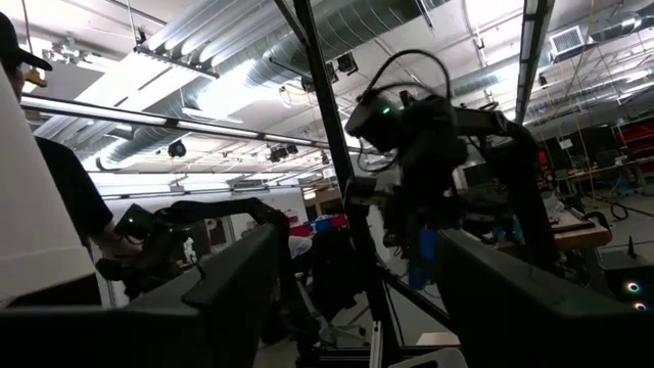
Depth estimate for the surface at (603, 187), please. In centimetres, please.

I'd estimate 490.2 centimetres.

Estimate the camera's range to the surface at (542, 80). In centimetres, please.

That's 496.4 centimetres.

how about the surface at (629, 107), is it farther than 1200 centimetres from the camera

no

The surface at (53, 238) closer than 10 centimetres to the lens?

no

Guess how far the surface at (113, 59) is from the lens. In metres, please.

Estimated at 2.967 metres.

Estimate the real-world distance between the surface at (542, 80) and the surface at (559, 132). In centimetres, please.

~85.7 centimetres

